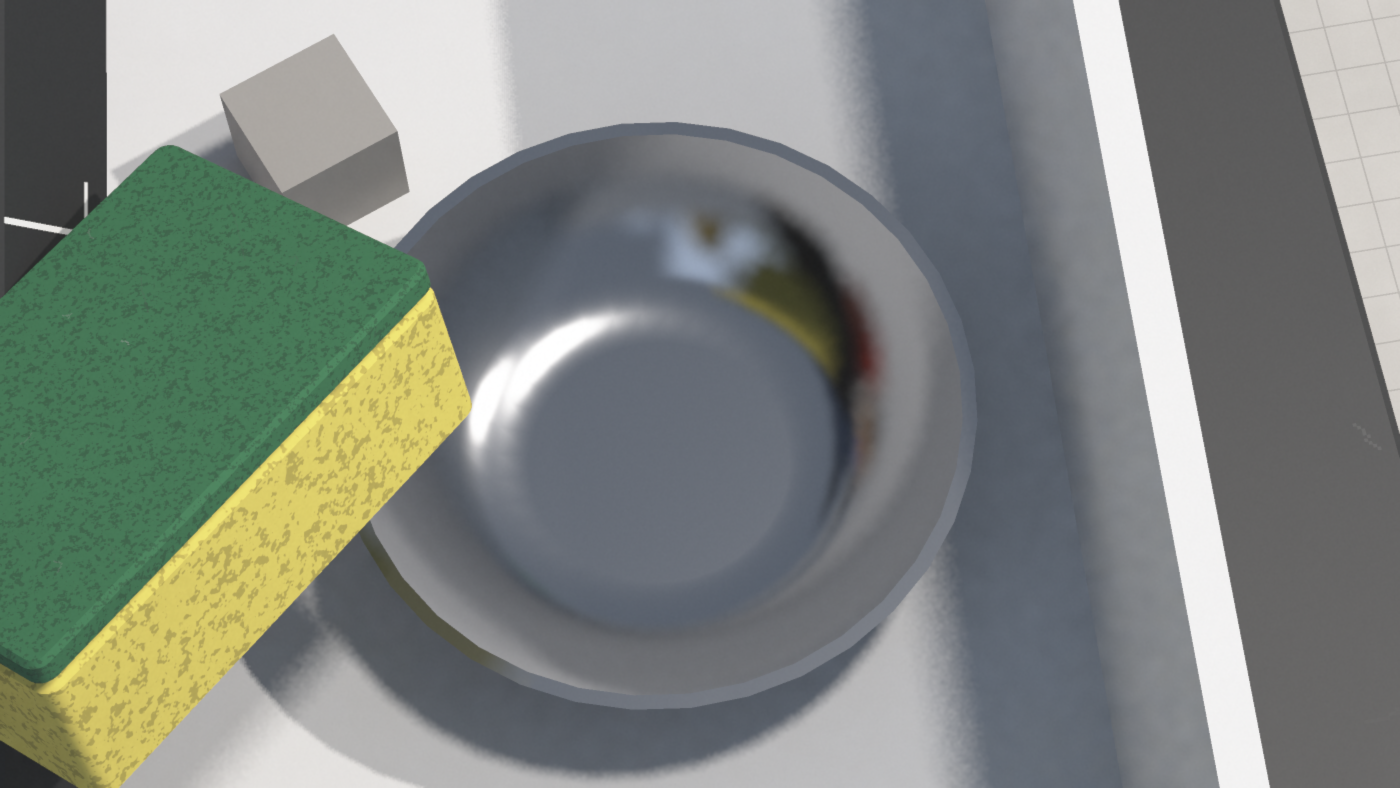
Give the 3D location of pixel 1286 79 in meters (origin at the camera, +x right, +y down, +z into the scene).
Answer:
(0.131, -0.070, 0.806)

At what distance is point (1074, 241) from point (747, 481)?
94mm

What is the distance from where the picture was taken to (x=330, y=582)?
75.8cm

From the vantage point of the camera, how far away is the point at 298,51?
811mm

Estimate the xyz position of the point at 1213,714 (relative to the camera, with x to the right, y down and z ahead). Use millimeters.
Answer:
(88, 55, 619)

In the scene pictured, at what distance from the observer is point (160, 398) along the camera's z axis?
62.9cm

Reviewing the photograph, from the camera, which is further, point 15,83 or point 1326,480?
point 1326,480

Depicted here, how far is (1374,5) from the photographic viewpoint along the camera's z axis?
1.658 meters

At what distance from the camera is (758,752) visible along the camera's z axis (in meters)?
0.740

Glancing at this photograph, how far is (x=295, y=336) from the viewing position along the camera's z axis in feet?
2.077

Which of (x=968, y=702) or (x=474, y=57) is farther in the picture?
(x=474, y=57)

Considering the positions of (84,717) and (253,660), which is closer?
(84,717)

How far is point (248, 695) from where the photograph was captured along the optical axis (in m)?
0.748

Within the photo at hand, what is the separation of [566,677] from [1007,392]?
12.1 cm

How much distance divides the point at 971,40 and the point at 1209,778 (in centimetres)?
23.7

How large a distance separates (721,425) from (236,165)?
126 millimetres

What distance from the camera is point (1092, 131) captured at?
0.672 metres

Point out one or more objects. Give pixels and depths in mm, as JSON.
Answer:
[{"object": "bowl", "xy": [678, 418], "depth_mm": 767}]
